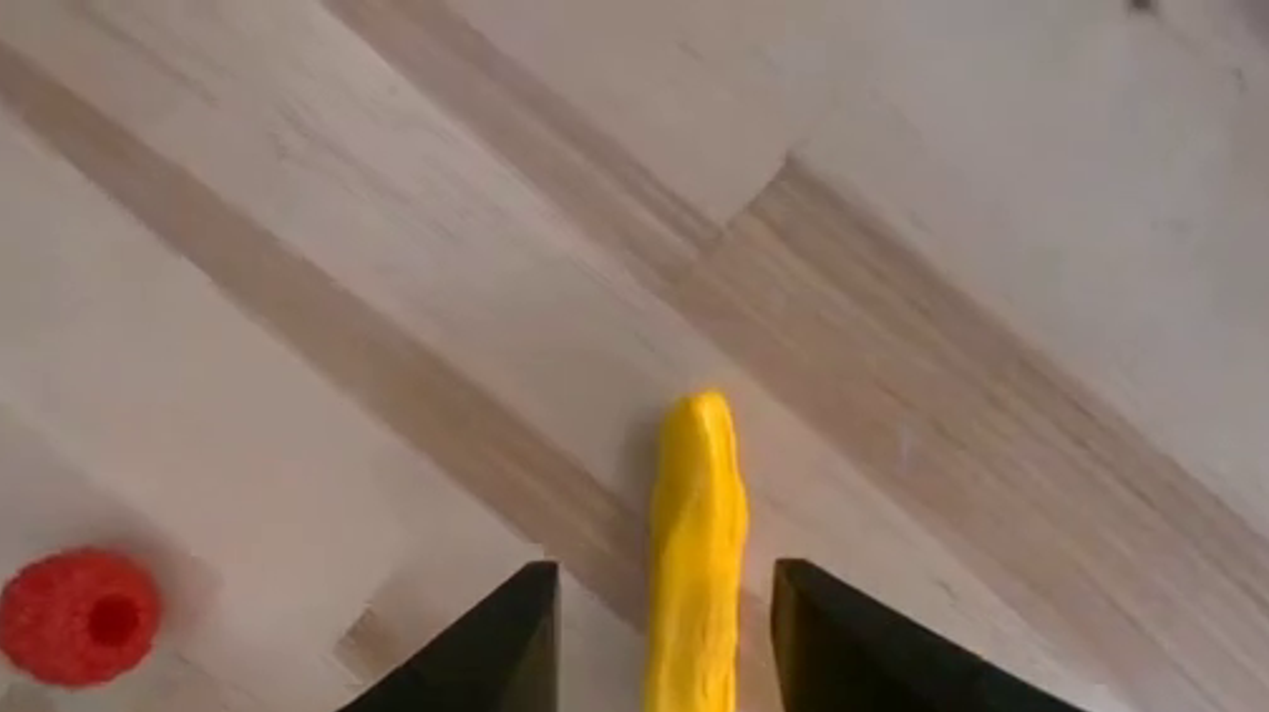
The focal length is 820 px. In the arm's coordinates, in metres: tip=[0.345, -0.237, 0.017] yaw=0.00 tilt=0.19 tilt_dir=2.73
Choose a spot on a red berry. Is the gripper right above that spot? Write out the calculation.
Red berry: at (79, 617)
Spot straight below the gripper: (682, 565)
Error right in the picture ≈ -0.096 m
Error up in the picture ≈ -0.014 m
Picture right, in the arm's axes = (cos(yaw), sin(yaw)) = (cos(0.00), sin(0.00)) = (1.000, 0.000)
Picture up, in the arm's axes = (-sin(yaw), cos(yaw)) = (0.000, 1.000)
Move = error right * picture right + error up * picture up = -0.096 * (1.000, 0.000) + (-0.014) * (0.000, 1.000) = (-0.096, -0.014) m
New position = tip + move = (0.345, -0.237) + (-0.096, -0.014) = (0.249, -0.251) m
Length of the move = sqrt((-0.096)^2 + (-0.014)^2) = 0.097 m
Lined up (within 0.02 m)? 0.097 >= 0.02, so no
